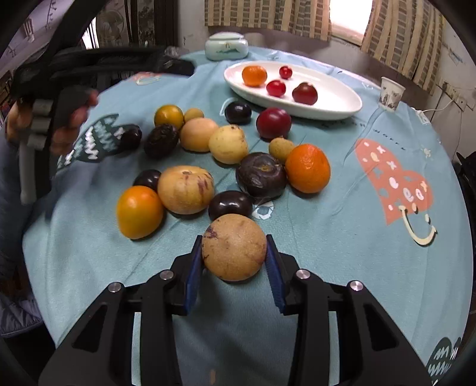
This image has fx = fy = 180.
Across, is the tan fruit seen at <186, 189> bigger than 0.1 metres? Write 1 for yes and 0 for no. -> 0
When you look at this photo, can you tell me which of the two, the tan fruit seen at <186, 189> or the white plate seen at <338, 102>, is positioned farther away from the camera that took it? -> The white plate.
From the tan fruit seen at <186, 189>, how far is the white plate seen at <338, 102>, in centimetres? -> 32.3 centimetres or so.
